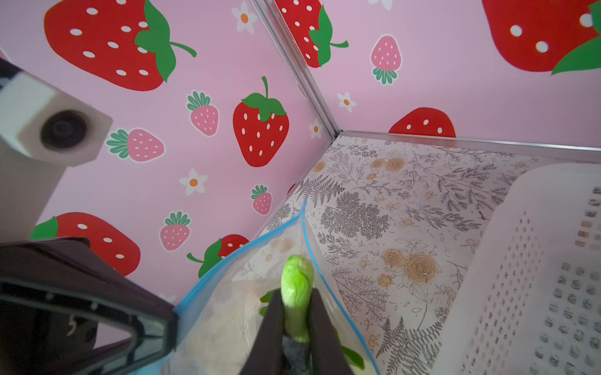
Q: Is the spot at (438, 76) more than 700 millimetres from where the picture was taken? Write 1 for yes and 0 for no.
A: 0
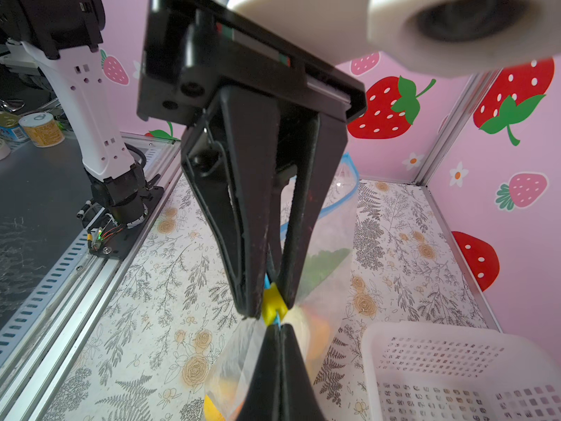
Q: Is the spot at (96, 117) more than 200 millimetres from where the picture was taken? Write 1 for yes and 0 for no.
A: 1
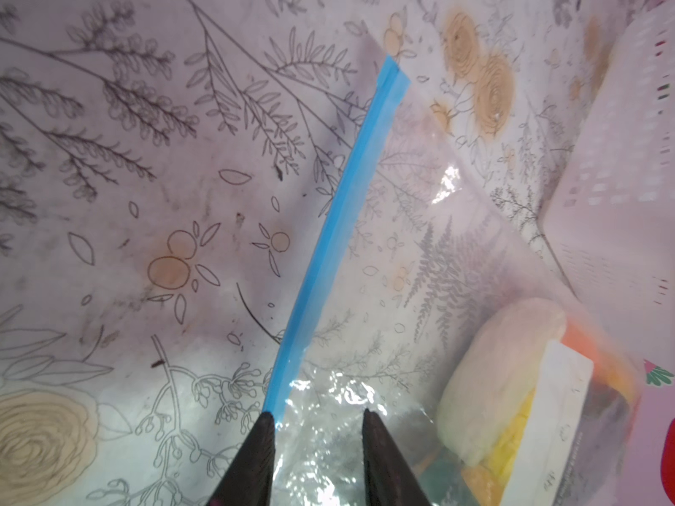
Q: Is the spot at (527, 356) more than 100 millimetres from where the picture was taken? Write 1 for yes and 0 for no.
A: 1
